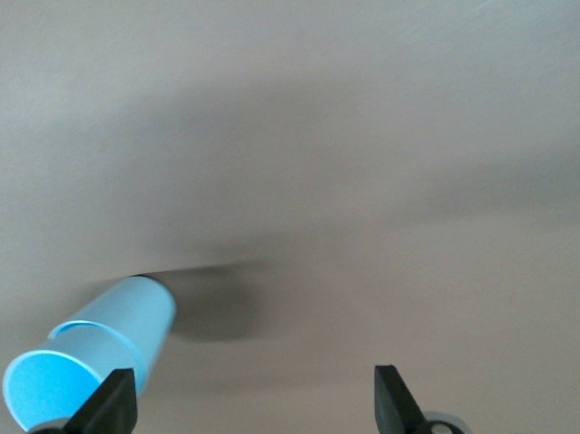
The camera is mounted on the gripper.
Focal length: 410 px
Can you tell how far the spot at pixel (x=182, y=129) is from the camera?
30.0 cm.
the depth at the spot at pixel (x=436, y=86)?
26.7 cm.
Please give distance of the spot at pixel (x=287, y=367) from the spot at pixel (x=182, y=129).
23.1 cm.
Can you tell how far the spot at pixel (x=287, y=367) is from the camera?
37.3 cm.
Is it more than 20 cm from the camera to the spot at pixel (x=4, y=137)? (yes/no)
Yes.
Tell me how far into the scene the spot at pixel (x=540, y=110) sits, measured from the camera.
26.4 cm.
